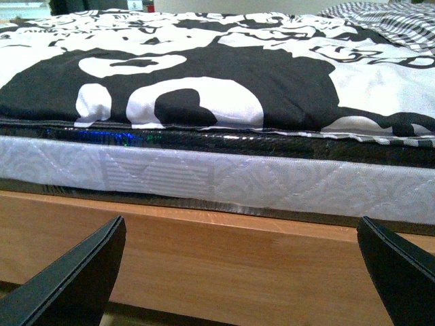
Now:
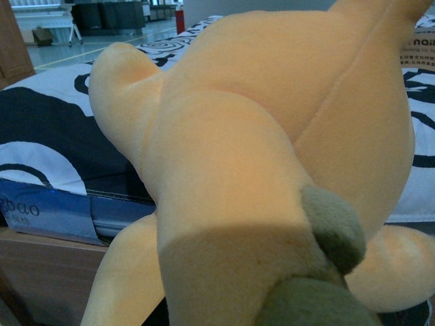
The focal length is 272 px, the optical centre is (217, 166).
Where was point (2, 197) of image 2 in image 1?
out of view
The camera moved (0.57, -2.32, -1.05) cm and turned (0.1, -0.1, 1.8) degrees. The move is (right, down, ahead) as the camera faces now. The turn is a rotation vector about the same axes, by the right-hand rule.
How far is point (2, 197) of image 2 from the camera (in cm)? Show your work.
Same point in image 1: out of view, so can't triangulate
Depth ≈ 27.0 cm
